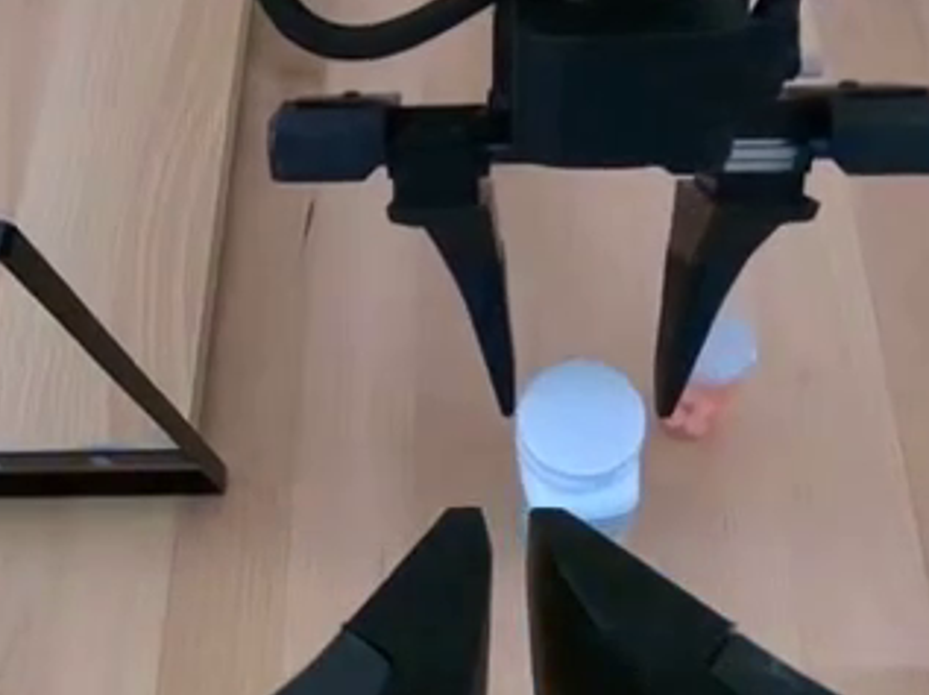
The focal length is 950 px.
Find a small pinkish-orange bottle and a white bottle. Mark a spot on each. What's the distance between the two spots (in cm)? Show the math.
Small pinkish-orange bottle: pixel (725, 362), depth ≈ 31.6 cm
White bottle: pixel (581, 403), depth ≈ 29.0 cm
Offset in the image plane ≈ 5.4 cm
Depth offset = 31.6 - 29.0 = 2.6 cm
Total distance = √(offset in the image plane² + depth offset²) = √(5.4² + 2.6²) = 6.0 cm
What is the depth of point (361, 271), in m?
0.421
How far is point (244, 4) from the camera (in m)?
0.443
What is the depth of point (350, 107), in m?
0.258
